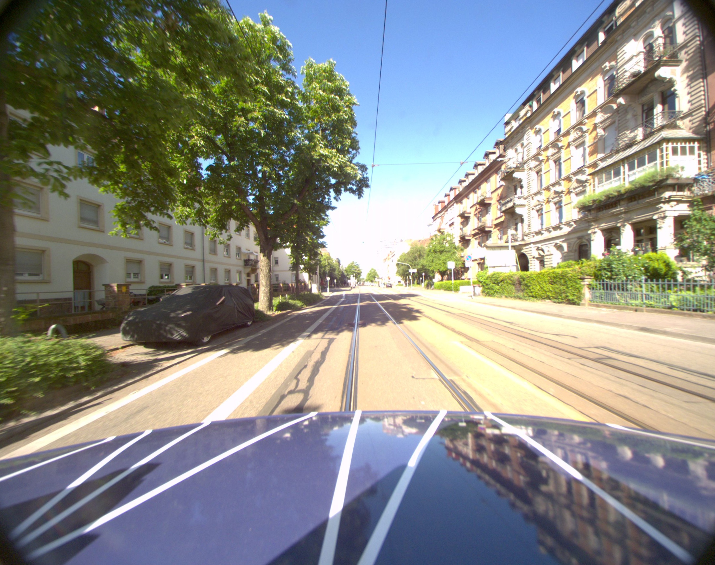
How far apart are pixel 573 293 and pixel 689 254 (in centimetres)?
416

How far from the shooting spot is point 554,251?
22.0 m

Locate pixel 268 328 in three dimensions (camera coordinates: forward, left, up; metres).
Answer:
(10.12, 3.66, -1.76)

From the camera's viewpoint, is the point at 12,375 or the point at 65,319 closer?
the point at 12,375

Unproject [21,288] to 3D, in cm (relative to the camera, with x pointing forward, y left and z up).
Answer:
(1120, 1505, -14)

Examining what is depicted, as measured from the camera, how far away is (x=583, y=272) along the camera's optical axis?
1215cm

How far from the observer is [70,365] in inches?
156

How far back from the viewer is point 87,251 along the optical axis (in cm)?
1391

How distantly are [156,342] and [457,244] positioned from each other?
44.3m

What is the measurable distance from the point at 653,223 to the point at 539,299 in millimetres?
7337

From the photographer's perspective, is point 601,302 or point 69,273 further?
point 69,273

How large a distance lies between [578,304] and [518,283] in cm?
516

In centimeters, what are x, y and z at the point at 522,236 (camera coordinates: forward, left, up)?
(2628, -1713, 509)

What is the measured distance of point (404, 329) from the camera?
28.7 feet

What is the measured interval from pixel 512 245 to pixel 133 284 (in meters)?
29.0

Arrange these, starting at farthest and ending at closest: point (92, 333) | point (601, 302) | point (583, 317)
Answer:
point (601, 302) → point (583, 317) → point (92, 333)

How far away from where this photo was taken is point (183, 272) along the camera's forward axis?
21393 mm

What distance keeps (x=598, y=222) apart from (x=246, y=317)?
2083 centimetres

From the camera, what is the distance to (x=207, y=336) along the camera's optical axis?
7.01m

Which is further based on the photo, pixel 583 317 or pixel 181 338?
pixel 583 317

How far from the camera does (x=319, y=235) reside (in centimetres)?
2145

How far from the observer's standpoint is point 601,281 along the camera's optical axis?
11.7 m

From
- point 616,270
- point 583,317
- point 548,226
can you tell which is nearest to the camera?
point 583,317
